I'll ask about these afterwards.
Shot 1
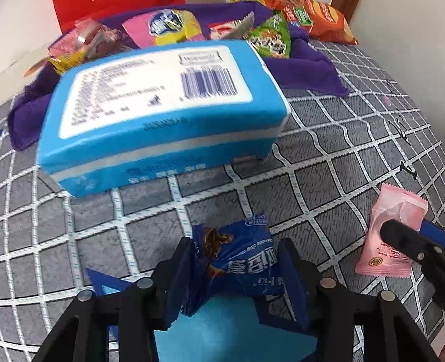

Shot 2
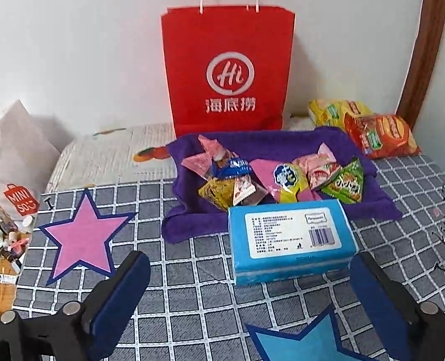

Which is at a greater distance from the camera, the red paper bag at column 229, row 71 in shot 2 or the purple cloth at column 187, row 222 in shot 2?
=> the red paper bag
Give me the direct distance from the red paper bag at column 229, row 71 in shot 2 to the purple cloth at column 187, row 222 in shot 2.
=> 0.267 m
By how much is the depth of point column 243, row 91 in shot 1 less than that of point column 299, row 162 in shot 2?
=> 0.331 m
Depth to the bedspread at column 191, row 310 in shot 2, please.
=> 0.289 m
